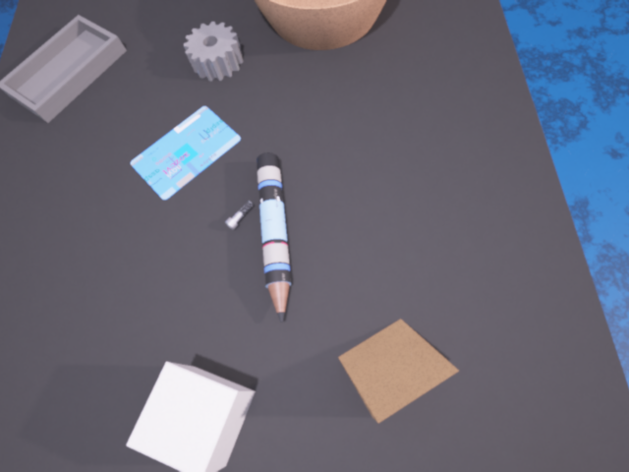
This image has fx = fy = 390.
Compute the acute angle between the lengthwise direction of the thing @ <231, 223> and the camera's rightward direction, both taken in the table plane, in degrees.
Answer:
51
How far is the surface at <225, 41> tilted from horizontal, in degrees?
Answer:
1
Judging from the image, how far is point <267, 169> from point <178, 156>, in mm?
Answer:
91
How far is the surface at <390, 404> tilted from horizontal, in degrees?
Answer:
52
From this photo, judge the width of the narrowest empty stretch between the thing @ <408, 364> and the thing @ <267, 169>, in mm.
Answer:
46
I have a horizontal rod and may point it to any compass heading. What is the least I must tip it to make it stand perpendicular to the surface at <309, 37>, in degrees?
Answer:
20
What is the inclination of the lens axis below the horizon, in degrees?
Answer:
68
